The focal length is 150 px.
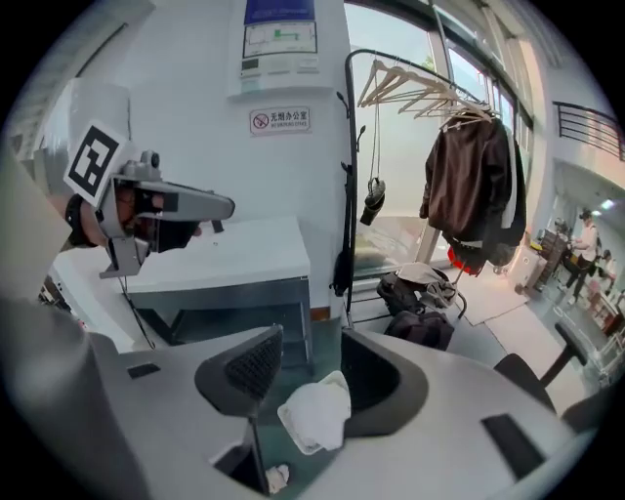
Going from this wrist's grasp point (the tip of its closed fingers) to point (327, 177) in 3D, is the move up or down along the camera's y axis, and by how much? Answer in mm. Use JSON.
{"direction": "up", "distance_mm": 392}

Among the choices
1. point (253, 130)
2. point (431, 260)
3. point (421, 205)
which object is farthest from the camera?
point (431, 260)

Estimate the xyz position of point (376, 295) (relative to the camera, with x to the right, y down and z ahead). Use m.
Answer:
(0.481, 0.310, 1.038)

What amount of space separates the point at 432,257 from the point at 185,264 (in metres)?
1.869

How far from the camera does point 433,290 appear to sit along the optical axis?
2.692ft

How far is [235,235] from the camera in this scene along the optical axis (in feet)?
1.730

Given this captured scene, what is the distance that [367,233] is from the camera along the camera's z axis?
48.69 inches

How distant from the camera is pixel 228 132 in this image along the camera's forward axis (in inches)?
18.31

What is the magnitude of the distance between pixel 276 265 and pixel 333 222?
44.5 centimetres

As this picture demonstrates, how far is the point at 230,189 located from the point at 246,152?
17.8cm

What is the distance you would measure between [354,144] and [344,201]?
254 mm

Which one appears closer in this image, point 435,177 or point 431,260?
point 435,177

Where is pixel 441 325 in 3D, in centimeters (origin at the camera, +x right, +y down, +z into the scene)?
(59.4, 32.9, 50.7)

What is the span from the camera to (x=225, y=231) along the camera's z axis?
0.573 m

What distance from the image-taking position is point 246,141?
49.8 cm

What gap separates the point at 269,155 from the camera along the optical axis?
54.2 cm

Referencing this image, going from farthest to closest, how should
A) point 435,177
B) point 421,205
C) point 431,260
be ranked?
1. point 431,260
2. point 421,205
3. point 435,177

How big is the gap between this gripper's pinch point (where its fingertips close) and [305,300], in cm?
27.3

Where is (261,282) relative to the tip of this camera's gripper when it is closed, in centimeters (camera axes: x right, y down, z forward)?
(-11.4, 1.4, 22.7)

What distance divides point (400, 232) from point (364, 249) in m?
0.379

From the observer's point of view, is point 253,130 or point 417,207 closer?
point 253,130

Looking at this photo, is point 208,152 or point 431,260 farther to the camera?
point 431,260

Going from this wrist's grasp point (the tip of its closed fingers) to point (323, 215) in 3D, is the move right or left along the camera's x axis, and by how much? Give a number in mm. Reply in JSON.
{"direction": "right", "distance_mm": 60}

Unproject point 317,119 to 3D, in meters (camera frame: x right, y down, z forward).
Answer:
(0.022, -0.555, 0.481)

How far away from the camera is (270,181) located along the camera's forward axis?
1.947 feet

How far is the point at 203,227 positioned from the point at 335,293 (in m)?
0.797

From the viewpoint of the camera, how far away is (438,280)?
80.0cm
